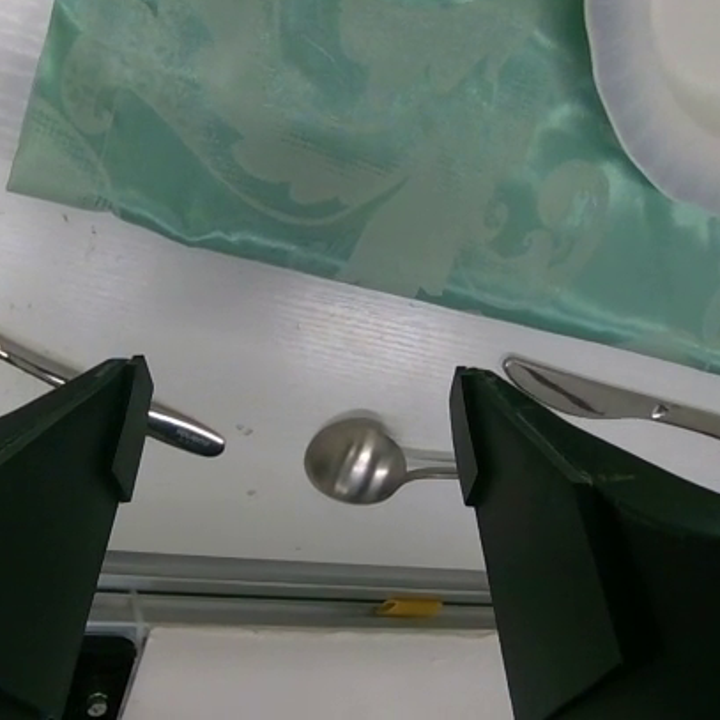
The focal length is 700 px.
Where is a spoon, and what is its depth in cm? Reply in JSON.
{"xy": [352, 462], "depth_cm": 35.4}
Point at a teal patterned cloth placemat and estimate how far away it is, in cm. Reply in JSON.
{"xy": [321, 73], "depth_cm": 26.5}
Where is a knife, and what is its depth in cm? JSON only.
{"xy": [568, 393], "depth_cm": 37.8}
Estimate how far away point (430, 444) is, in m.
0.372
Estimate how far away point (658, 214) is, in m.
0.328
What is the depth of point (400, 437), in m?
0.365
